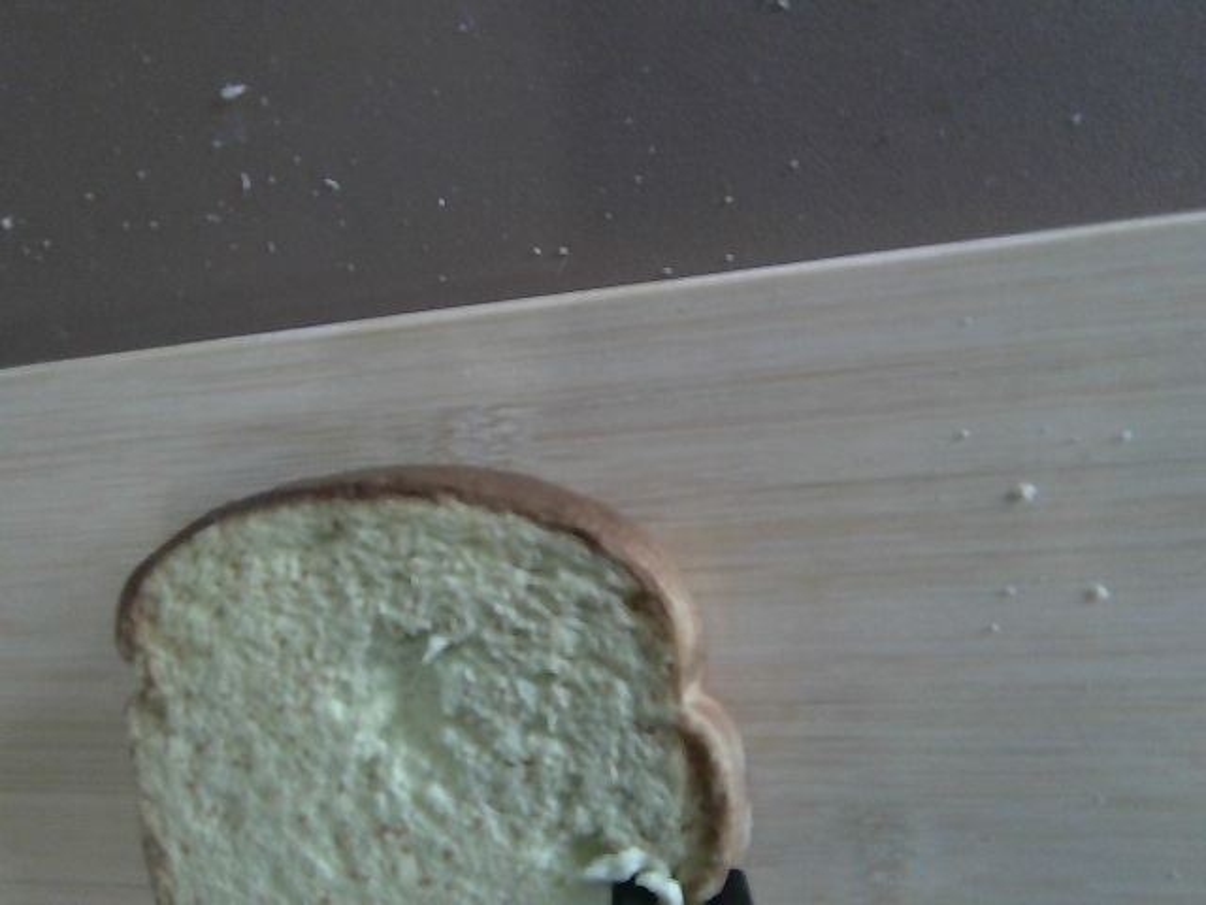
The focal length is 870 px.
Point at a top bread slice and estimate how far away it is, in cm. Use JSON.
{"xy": [421, 692], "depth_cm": 14.7}
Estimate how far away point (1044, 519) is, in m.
0.14
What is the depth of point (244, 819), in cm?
15.9
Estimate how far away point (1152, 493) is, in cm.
13.7
